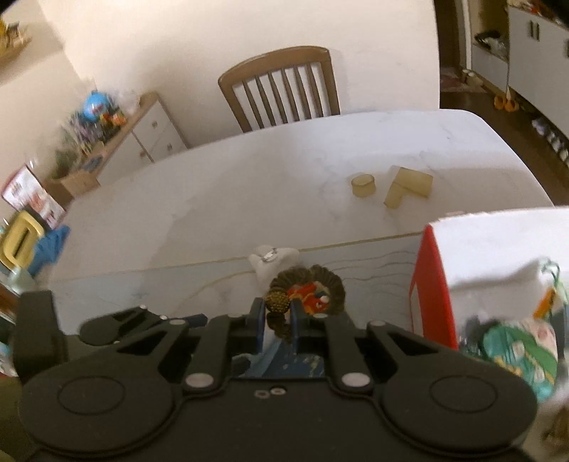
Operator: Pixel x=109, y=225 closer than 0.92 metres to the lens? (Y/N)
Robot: Y.
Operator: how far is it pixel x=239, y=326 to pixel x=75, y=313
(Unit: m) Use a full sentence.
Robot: The vector from pixel x=239, y=326 to pixel x=75, y=313 has a length of 0.445 metres.
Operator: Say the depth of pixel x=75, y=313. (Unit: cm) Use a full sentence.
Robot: The camera is separated from pixel x=75, y=313 by 35.7 centimetres.
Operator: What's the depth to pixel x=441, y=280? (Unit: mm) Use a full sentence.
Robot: Measured from the camera, pixel x=441, y=280 is 131 millimetres away.
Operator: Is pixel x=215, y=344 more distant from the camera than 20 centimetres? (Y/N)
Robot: N.
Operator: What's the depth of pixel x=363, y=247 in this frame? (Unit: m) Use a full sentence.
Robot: The distance from the camera to pixel x=363, y=247 is 0.281 metres.
